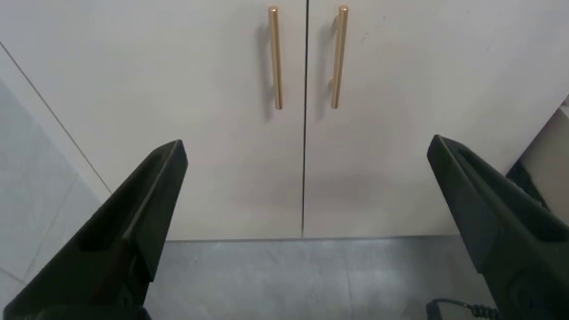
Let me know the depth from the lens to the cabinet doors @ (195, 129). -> 0.578 m
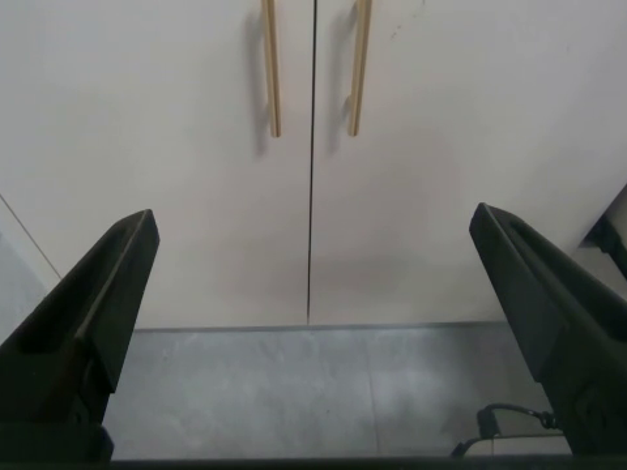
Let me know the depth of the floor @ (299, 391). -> 0.769 m
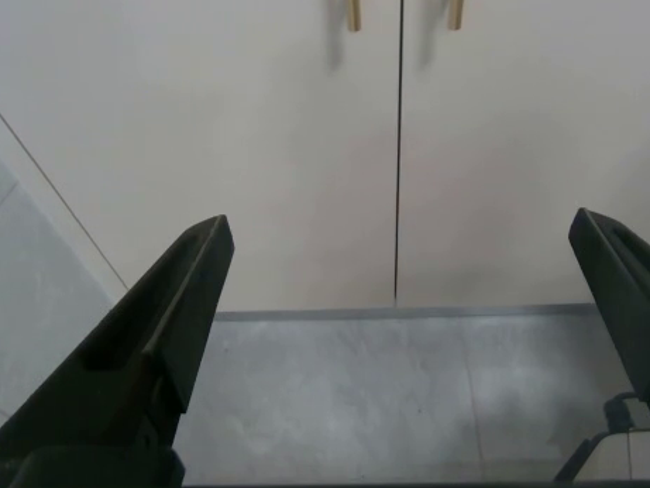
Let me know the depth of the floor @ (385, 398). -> 0.680 m
